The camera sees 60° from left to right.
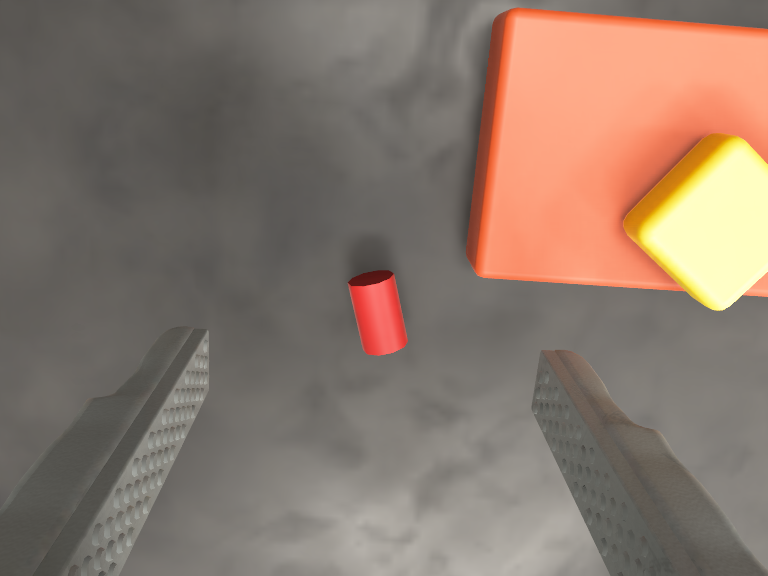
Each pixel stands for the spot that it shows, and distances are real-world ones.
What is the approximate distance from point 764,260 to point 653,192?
3.2 cm

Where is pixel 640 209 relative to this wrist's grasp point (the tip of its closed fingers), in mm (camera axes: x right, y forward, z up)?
(68, 5, 40)

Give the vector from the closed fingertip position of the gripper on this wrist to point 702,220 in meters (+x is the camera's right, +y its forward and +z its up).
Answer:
(0.080, -0.003, 0.037)

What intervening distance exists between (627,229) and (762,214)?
3.1cm

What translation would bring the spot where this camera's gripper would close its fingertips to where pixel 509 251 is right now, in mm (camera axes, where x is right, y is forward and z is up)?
(36, 15, 30)

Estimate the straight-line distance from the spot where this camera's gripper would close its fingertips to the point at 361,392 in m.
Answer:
0.053

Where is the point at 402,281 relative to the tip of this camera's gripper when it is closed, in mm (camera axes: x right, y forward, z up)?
(8, 40, 22)

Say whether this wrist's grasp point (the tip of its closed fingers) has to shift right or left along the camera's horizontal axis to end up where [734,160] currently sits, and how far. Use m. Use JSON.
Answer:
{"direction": "right", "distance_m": 0.086}

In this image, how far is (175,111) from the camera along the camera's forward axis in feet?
0.622

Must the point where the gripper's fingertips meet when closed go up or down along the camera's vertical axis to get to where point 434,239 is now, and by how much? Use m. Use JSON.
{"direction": "up", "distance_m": 0.035}

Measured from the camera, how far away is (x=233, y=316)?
0.685 feet

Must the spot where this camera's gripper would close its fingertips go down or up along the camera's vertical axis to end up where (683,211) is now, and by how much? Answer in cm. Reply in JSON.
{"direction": "up", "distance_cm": 3.9}

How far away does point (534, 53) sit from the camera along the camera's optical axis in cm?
16.6

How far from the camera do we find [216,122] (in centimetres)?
19.1

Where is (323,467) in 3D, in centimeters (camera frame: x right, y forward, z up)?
(-2.0, 22.6, -6.1)

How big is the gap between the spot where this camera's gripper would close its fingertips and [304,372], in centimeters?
5.4

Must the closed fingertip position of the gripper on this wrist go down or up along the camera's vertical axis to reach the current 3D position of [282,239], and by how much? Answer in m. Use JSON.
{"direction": "up", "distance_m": 0.035}

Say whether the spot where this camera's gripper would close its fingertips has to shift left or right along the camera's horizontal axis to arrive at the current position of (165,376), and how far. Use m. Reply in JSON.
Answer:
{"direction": "left", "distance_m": 0.042}

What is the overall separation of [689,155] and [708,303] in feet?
0.125

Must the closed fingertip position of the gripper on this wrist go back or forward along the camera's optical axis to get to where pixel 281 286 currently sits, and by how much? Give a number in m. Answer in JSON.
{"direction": "forward", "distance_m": 0.039}
